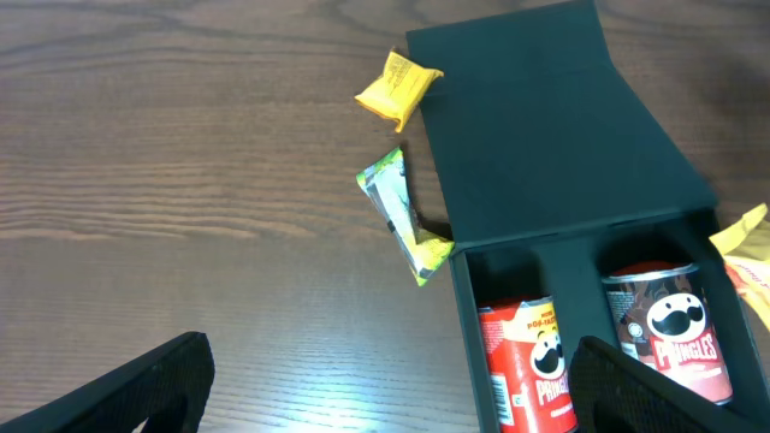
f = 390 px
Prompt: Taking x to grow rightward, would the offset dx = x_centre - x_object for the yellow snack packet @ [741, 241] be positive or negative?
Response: negative

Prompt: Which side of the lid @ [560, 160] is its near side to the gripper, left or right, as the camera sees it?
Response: left

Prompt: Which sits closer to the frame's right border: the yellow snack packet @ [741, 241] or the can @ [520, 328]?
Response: the yellow snack packet

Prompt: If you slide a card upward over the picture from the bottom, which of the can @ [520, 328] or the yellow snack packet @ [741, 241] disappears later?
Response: the yellow snack packet

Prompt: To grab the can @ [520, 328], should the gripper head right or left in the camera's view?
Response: right

